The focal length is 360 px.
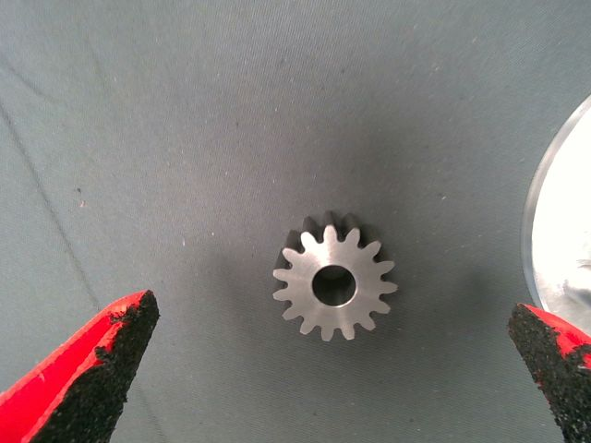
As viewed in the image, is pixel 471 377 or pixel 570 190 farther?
pixel 471 377

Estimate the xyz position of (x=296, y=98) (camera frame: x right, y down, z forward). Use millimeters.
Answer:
(-2, -46, 130)

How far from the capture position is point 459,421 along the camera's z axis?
0.16m

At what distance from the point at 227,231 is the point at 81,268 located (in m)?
0.07

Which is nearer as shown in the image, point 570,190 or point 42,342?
point 570,190

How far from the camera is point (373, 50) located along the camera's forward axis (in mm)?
125

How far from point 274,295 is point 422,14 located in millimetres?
109

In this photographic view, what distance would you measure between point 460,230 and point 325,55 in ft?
0.27

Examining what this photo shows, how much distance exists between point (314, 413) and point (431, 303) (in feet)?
0.24

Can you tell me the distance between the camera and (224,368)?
0.16 m

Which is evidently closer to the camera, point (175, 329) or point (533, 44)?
point (533, 44)

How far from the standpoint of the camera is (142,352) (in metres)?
0.09

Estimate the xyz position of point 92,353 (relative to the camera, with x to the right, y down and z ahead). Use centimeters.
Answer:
(-4.1, 2.5, 7.0)

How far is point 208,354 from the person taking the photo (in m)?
0.15

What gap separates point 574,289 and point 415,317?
6.0 centimetres

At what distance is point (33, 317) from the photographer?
0.15 meters

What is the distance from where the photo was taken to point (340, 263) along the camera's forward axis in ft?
0.39

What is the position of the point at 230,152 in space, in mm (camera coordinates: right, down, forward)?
(-27, -27, 135)

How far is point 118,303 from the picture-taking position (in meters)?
0.09

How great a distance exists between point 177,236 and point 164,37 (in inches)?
2.91

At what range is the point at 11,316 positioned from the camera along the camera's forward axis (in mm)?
155
